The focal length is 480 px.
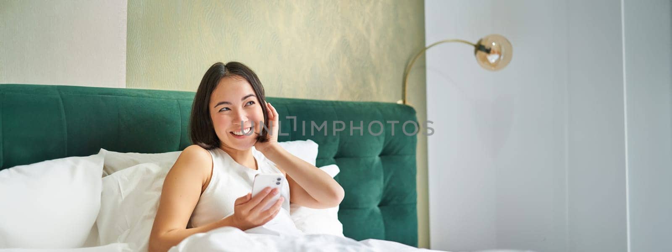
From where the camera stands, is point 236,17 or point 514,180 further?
point 514,180

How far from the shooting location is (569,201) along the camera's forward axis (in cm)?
237

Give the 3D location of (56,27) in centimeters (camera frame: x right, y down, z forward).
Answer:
(-80, -28, 138)

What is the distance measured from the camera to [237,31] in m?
1.83

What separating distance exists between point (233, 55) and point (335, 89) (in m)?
0.55

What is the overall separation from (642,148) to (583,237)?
50 cm

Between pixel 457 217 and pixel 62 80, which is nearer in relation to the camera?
pixel 62 80

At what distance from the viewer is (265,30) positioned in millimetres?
1930

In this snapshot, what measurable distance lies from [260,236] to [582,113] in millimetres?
1880

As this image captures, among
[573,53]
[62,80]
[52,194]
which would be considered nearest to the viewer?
[52,194]

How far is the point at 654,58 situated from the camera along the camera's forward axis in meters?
2.16

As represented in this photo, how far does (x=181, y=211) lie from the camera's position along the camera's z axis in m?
1.14

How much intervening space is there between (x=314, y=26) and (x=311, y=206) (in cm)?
93

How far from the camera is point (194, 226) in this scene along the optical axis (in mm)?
1236

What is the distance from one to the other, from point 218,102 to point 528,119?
1.77 meters

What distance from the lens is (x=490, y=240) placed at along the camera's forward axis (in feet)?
8.48

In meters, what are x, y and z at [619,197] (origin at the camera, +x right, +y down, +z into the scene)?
(1.31, 0.33, 2.23)

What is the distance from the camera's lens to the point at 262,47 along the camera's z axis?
1.92 metres

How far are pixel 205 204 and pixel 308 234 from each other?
0.30 meters

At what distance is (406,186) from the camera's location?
2176 mm

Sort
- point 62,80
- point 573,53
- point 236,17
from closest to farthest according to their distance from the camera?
point 62,80 < point 236,17 < point 573,53

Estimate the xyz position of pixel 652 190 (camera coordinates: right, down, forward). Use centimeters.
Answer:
(143, 29, 219)

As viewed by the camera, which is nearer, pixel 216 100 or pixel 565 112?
pixel 216 100
